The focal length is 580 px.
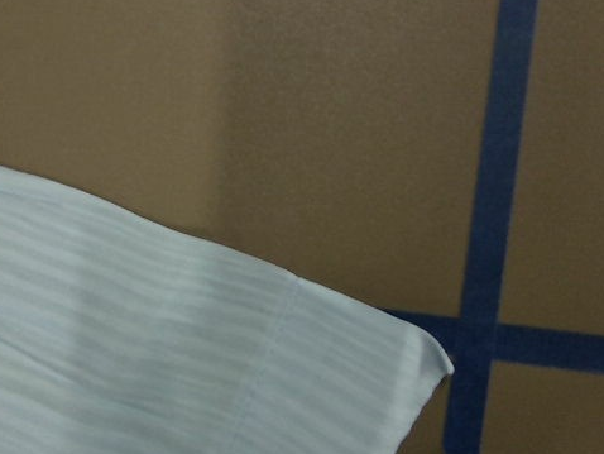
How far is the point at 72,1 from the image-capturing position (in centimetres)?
15.8

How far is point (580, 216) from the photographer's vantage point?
159 millimetres

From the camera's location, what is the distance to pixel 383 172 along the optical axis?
15.8cm

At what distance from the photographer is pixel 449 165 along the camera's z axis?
6.25 inches

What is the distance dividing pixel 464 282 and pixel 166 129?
0.295ft

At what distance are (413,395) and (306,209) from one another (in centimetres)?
5.6

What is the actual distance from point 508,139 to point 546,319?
0.05 metres

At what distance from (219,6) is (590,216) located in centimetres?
11.4

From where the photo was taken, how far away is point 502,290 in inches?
6.22

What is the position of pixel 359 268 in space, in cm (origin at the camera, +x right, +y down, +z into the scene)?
(1.5, 1.1, 15.8)

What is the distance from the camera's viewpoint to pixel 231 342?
0.511 feet

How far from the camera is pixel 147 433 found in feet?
0.51

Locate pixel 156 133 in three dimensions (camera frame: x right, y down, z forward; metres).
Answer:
(-0.040, -0.025, 0.158)

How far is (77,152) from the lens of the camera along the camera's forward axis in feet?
0.52

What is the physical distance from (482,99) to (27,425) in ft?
0.50

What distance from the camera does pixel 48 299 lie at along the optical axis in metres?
0.16

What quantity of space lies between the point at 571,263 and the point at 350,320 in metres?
0.06

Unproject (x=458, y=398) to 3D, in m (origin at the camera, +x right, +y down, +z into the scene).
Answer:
(0.041, 0.046, 0.157)
